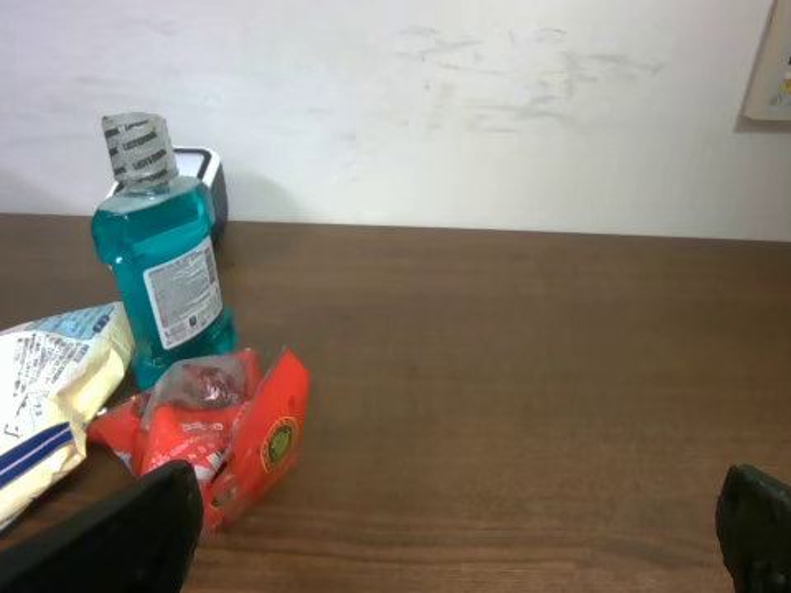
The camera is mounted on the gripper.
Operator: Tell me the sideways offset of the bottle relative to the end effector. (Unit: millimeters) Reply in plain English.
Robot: Compared with the fingertips, the bottle sits off to the side by 173 millimetres to the left.
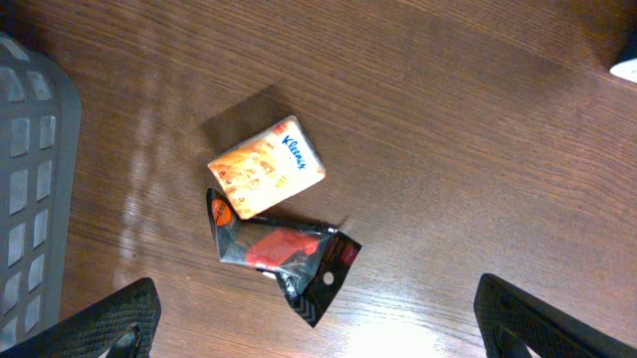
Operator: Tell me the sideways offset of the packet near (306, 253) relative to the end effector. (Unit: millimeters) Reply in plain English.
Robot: Compared with the fingertips, the packet near (306, 253) sits off to the side by 11 millimetres to the left.
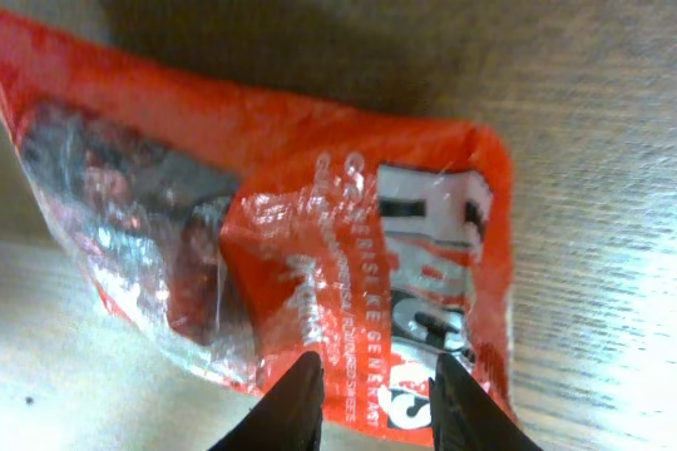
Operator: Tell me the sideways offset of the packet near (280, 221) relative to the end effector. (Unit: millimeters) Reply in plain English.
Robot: Compared with the fingertips, the packet sits off to the side by 22 millimetres to the left.
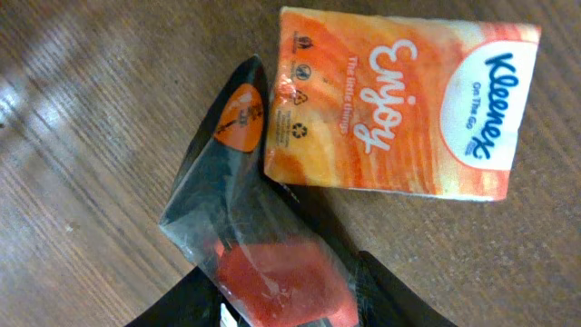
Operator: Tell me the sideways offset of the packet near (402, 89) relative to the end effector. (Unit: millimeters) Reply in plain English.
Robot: Compared with the fingertips, the packet near (402, 89) sits off to the side by 31 millimetres to the right.
